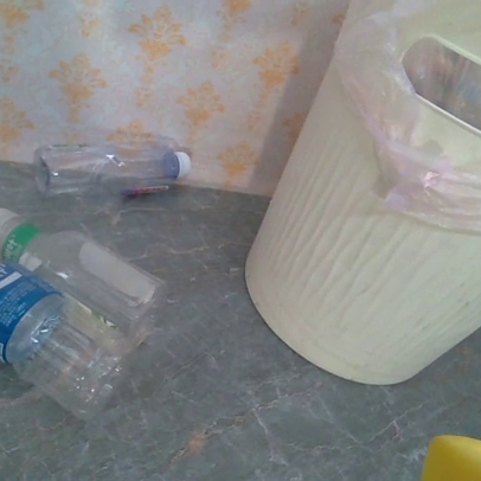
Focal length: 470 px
Would nudging the camera rightward bring the green-capped bottle at (72,255) closer to the middle of the view?
No
Which of the gripper's sides, right or left, faces the green-capped bottle at (72,255) from the wrist camera's view?
Left
